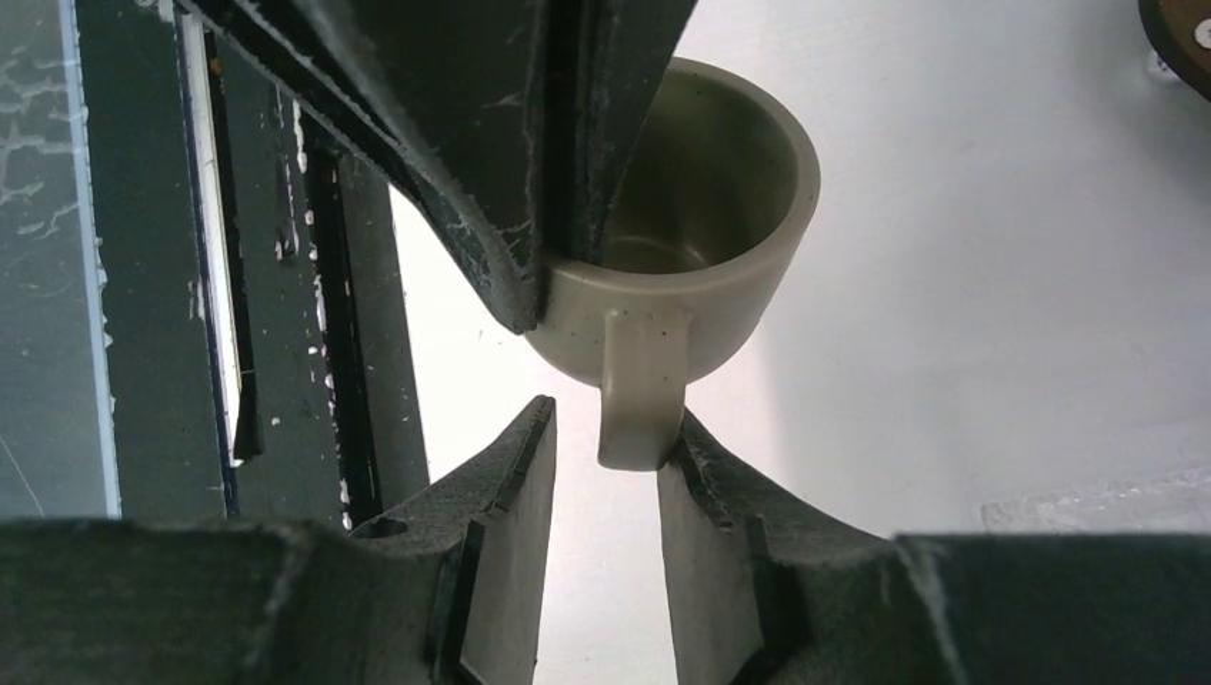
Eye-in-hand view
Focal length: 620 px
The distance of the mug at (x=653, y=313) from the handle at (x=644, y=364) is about 0.3 in.
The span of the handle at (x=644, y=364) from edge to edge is 0.5 in.
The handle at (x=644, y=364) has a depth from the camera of 4.1 in.
